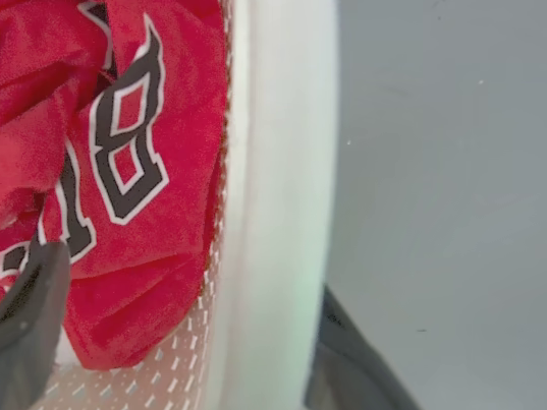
pixel (445, 291) camera range (cm) = 25
depth of pixel (509, 26) (cm) = 24
camera depth of pixel (377, 179) (cm) = 25
